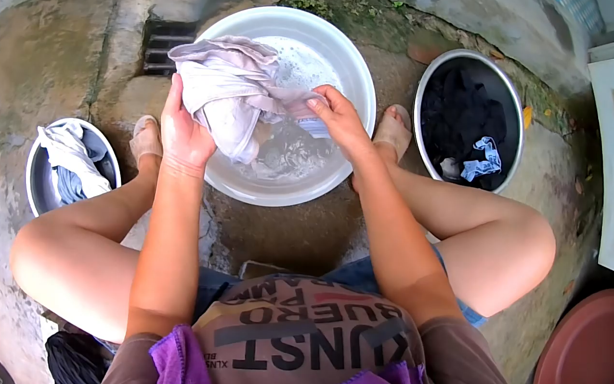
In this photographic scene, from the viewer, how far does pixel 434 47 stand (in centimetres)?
71.0

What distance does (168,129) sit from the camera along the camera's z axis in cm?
34.4

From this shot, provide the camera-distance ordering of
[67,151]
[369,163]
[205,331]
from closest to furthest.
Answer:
[205,331]
[369,163]
[67,151]

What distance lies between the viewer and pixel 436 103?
676 millimetres

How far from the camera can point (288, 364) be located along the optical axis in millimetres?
219

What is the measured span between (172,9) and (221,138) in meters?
0.636

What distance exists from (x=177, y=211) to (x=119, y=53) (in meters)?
0.702

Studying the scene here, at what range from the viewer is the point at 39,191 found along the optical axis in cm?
61.8

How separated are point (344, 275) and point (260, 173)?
0.278 m

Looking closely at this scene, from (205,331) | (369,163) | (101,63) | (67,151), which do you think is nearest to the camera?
(205,331)

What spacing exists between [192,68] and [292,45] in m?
0.354

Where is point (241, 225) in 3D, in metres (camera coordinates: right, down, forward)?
(-0.166, 0.085, 0.741)

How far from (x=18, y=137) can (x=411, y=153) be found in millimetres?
1259

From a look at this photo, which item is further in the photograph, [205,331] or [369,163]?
[369,163]

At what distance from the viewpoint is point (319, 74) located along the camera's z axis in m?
0.618

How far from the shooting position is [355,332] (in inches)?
9.75

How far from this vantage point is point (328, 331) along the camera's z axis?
249 mm

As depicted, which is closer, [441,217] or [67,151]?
[441,217]

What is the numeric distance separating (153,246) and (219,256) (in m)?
0.426

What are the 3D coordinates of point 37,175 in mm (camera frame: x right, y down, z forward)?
(-783, -51, 608)

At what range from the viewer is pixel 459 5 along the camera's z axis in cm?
60.7

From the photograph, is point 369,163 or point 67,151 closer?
point 369,163

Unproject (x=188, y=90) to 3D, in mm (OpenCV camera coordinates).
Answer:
(-142, -127, 331)
